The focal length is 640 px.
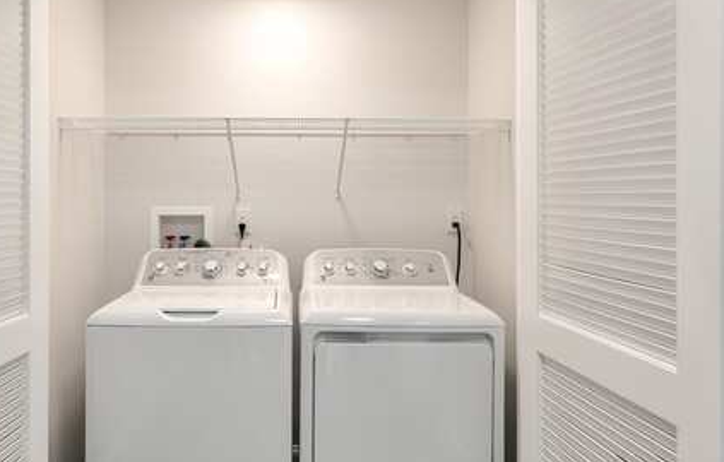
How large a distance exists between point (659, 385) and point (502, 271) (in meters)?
1.31

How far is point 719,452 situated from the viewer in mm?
1109

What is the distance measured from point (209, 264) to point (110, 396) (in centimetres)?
74

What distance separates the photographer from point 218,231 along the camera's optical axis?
2.86 m

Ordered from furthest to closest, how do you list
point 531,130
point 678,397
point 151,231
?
point 151,231
point 531,130
point 678,397

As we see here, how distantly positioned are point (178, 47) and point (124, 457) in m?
1.84

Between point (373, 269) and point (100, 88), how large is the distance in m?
1.46

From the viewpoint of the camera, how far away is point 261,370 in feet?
6.34

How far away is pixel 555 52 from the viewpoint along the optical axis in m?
1.77

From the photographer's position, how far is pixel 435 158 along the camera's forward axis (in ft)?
9.83

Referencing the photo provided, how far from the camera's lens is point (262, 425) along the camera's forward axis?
6.31ft

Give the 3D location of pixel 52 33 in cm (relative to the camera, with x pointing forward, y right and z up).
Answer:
(221, -110, 70)

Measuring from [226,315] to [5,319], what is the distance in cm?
64

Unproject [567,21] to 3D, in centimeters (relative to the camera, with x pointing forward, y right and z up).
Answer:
(170, 50, 52)

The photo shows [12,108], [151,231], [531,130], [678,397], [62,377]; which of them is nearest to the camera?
[678,397]

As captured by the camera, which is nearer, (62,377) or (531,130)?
(531,130)

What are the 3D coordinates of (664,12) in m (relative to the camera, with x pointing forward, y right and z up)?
(1.31, 0.56, 0.41)

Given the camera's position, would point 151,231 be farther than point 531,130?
Yes

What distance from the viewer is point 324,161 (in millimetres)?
2949

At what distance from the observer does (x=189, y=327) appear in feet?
6.23

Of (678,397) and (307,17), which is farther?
(307,17)

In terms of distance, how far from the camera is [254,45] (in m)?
2.92

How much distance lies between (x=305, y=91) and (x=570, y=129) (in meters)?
1.54
